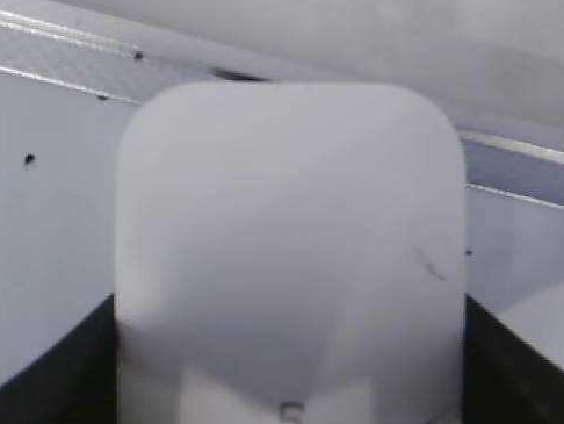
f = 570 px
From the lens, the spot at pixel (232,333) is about 98 millimetres away.
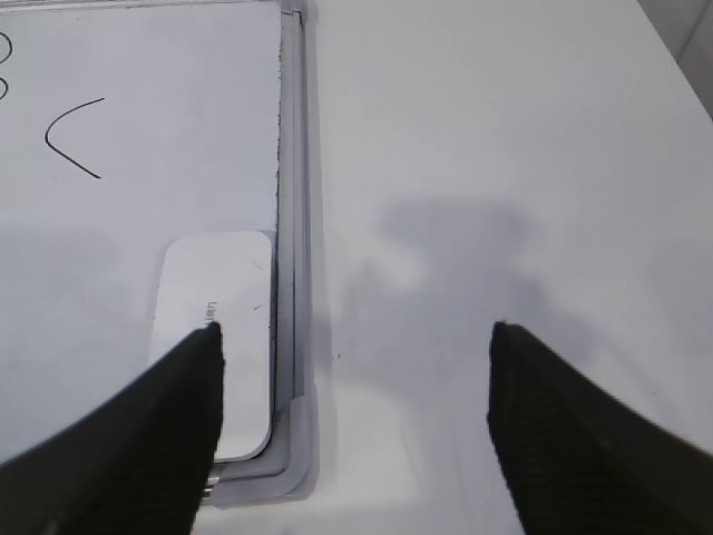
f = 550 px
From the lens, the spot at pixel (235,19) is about 499 millimetres away.
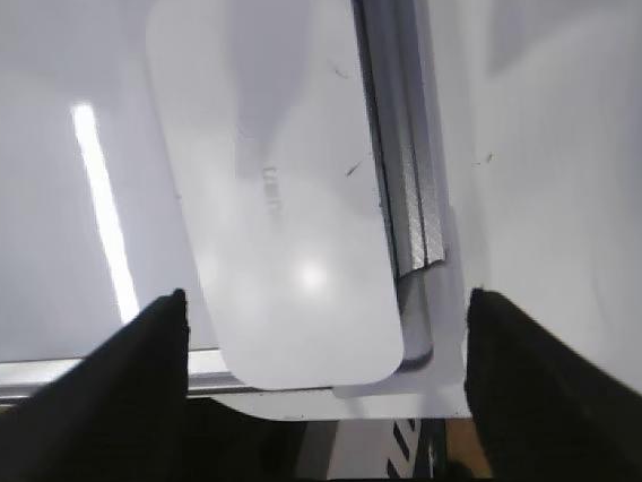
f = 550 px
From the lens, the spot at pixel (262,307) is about 179 millimetres away.
